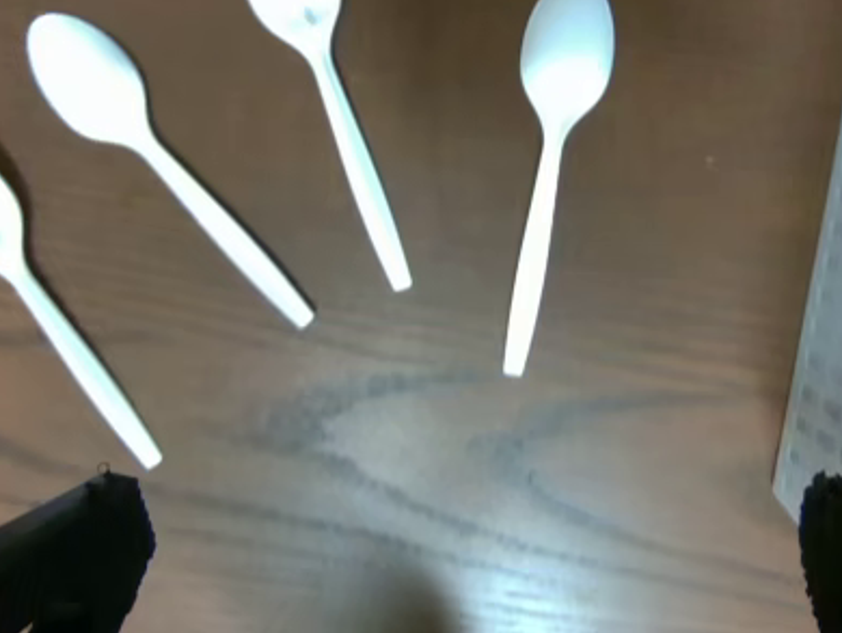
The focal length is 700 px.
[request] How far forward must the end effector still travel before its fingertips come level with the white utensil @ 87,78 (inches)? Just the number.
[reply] 8.7
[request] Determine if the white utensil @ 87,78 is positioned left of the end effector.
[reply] yes
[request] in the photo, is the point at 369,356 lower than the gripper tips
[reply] no
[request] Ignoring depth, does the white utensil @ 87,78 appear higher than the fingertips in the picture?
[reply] yes
